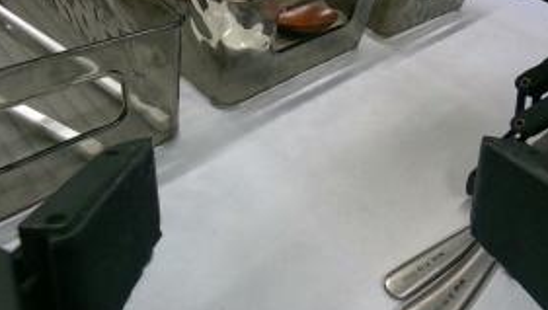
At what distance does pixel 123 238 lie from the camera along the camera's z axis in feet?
0.268

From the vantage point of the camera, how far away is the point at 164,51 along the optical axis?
0.194m

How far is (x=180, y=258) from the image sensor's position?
0.639ft

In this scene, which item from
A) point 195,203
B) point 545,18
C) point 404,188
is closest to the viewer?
point 195,203

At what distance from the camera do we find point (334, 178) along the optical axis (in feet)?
0.798

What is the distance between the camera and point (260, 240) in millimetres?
207

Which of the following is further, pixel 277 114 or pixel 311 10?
pixel 311 10

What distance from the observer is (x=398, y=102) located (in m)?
0.305

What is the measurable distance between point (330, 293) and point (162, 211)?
0.291ft

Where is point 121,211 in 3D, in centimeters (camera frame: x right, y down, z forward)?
(-2.8, 1.1, 8.1)

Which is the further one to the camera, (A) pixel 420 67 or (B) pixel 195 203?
(A) pixel 420 67

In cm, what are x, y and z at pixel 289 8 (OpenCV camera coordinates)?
(0.9, -8.6, 24.5)

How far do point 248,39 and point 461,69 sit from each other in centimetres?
20.9

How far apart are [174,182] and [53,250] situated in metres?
0.161

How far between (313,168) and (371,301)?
0.264 feet

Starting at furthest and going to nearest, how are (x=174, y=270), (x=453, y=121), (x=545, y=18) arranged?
(x=545, y=18) → (x=453, y=121) → (x=174, y=270)

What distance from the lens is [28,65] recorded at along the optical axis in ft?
0.501

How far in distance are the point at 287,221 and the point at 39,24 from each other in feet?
0.741

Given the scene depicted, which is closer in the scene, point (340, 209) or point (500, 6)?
point (340, 209)

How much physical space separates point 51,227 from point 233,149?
18.3 centimetres

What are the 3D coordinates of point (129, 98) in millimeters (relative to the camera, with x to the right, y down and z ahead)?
(-67, -27, 198)

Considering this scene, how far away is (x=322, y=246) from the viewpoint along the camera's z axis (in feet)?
0.691

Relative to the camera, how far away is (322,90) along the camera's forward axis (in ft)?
0.982
